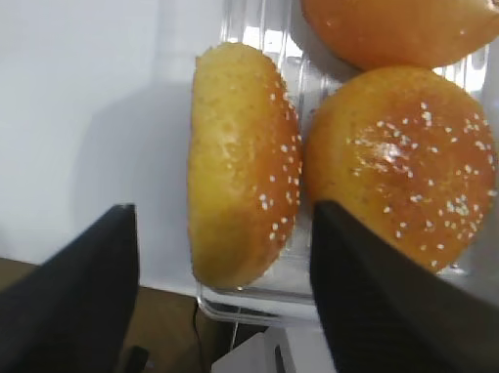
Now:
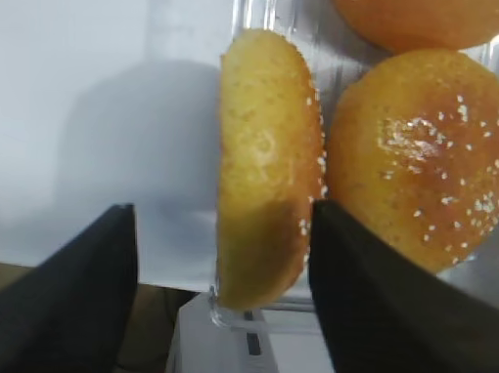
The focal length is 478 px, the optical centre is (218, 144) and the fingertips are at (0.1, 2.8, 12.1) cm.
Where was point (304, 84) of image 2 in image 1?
[270, 83]
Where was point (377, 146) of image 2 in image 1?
[345, 146]
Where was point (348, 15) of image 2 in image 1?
[326, 39]
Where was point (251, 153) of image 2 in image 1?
[215, 132]
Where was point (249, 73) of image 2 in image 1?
[218, 69]
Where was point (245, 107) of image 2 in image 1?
[211, 96]
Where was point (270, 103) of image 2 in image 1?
[233, 93]
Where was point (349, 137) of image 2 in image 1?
[323, 140]
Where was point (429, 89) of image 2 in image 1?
[393, 97]
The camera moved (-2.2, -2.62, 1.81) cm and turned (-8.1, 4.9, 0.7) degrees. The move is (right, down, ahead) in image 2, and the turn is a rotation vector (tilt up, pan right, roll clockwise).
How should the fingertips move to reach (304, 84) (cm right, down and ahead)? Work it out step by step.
In image 1: (270, 83)
Lens distortion: small
Corrected for the turn = (270, 83) rotated by (8.1, -4.9, -0.7) degrees = (229, 13)
Disparity in x = 229 − 304 = -75 px
Pixels from centre = 229 − 218 = 11 px
Depth = (focal length × move right − pixels from centre × move ahead) / disparity = (478 × (-2.2) − 11 × 1.81) / (-75) = (-1051.6 − 19.91) / (-75) = -1071.51 / (-75) = 14.3 cm
Right of the camera = (x − centre x) × depth / focal length = (304 − 218) × 14.3 / 478 = 2.6 cm
Down from the camera = (y − centre y) × depth / focal length = (84 − 144) × 14.3 / 478 = -1.8 cm
Offset = (right, down, depth) − fingertips = (2.6, -1.8, 14.3) − (0.1, 2.8, 12.1) = (2.5, -4.6, 2.2) cm
Between the fingers? no
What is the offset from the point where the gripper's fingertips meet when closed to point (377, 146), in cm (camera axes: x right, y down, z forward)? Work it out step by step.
In image 1: (345, 146)
Lens distortion: small
Corrected for the turn = (345, 146) rotated by (8.1, -4.9, -0.7) degrees = (303, 77)
Disparity in x = 303 − 377 = -74 px
Pixels from centre = 303 − 218 = 85 px
Depth = (focal length × move right − pixels from centre × move ahead) / disparity = (478 × (-2.2) − 85 × 1.81) / (-74) = (-1051.6 − 153.85) / (-74) = -1205.45 / (-74) = 16.3 cm
Right of the camera = (x − centre x) × depth / focal length = (377 − 218) × 16.3 / 478 = 5.4 cm
Down from the camera = (y − centre y) × depth / focal length = (146 − 144) × 16.3 / 478 = 0.1 cm
Offset = (right, down, depth) − fingertips = (5.4, 0.1, 16.3) − (0.1, 2.8, 12.1) = (5.3, -2.7, 4.2) cm
Between the fingers? no
